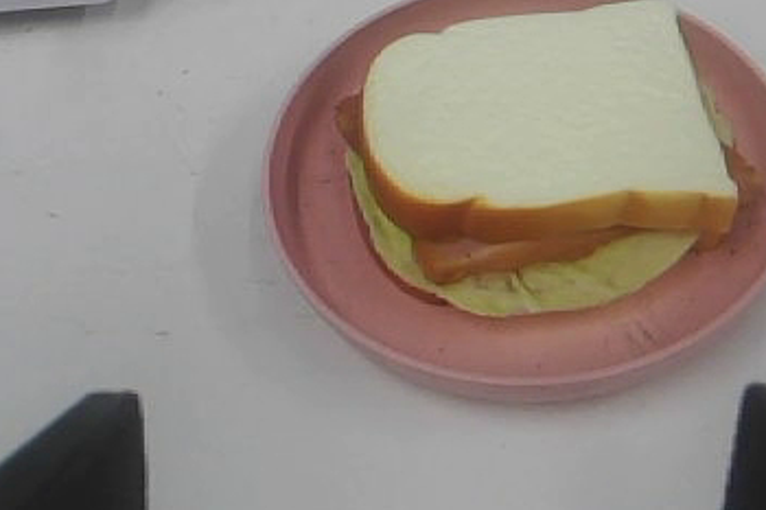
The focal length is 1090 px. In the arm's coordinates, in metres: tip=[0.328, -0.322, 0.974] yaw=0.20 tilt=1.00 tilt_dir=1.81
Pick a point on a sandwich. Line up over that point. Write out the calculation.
Sandwich: pixel (541, 138)
Where the gripper would land: below the picture
Offset right in the picture: about 0.033 m
Offset up in the picture: about 0.205 m
Picture right, in the arm's axes = (cos(yaw), sin(yaw)) = (cos(0.20), sin(0.20)) = (0.980, 0.199)
Picture up, in the arm's axes = (-sin(yaw), cos(yaw)) = (-0.199, 0.980)
Move = offset right * picture right + offset up * picture up = 0.033 * (0.980, 0.199) + 0.205 * (-0.199, 0.980) = (-0.008, 0.207) m
New position = tip + move = (0.328, -0.322) + (-0.008, 0.207) = (0.320, -0.115) m
Length of the move = sqrt((-0.008)^2 + 0.207^2) = 0.207 m
Lined up already (within 0.02 m)? 0.207 >= 0.02, so no
